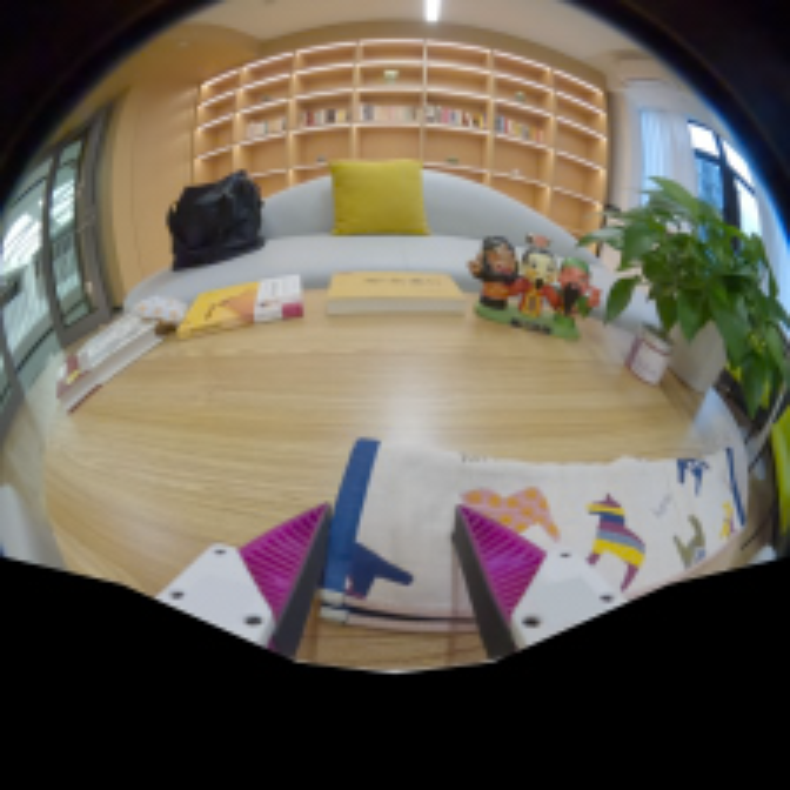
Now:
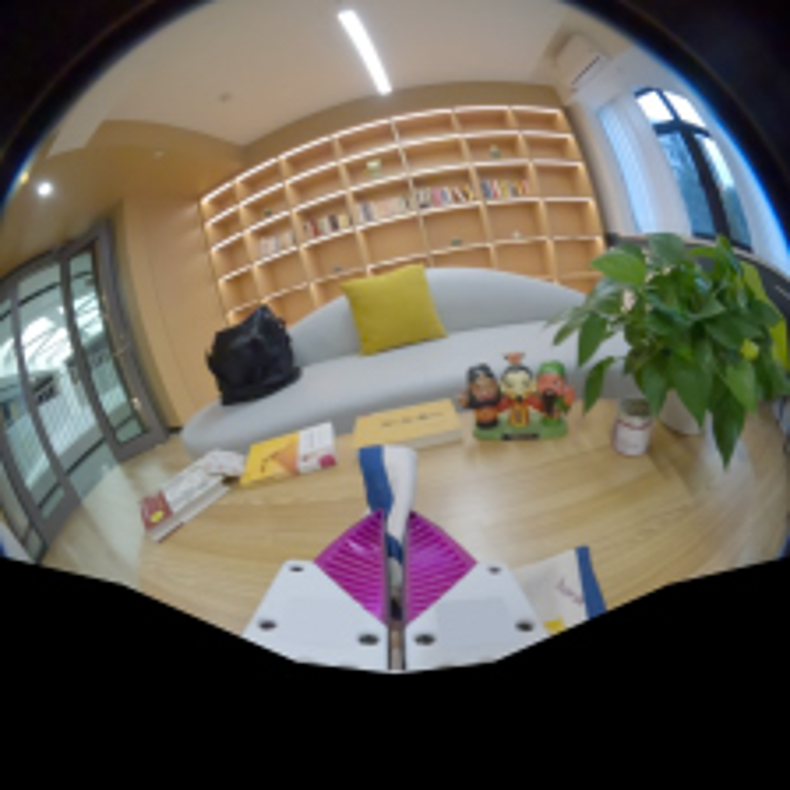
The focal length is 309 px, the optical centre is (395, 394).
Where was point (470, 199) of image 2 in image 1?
[480, 127]
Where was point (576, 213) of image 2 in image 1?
[583, 175]
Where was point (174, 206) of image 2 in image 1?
[175, 89]
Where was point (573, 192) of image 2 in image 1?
[587, 157]
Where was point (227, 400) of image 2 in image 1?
[179, 264]
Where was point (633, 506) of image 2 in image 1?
[656, 430]
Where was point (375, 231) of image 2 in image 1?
[372, 131]
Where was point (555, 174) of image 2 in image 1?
[575, 136]
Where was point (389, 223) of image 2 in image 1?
[389, 128]
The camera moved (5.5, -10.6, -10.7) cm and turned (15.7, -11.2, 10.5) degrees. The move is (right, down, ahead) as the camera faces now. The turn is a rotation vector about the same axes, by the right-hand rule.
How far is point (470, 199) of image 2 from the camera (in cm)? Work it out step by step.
In image 1: (480, 127)
Lens distortion: too large to triangulate
Depth by eye ≈ 234.6 cm
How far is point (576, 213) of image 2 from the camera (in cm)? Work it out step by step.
In image 1: (583, 175)
Lens distortion: too large to triangulate
Depth by eye ≈ 224.4 cm
